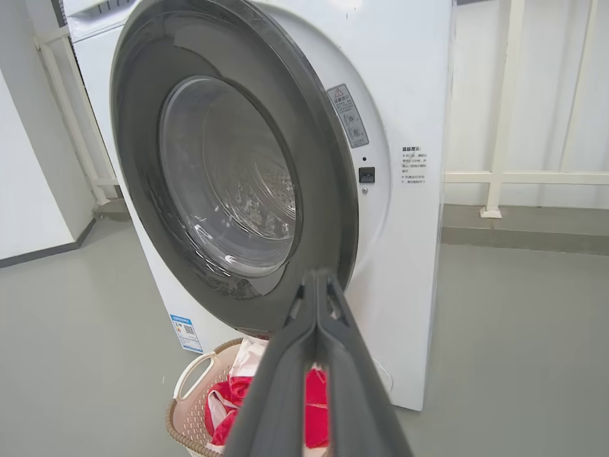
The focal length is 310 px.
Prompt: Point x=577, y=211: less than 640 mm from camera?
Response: No

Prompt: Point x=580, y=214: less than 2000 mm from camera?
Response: Yes

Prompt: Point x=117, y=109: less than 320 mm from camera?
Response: No

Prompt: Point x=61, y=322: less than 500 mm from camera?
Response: No

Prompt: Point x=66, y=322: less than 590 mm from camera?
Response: No

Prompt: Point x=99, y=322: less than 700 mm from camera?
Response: No

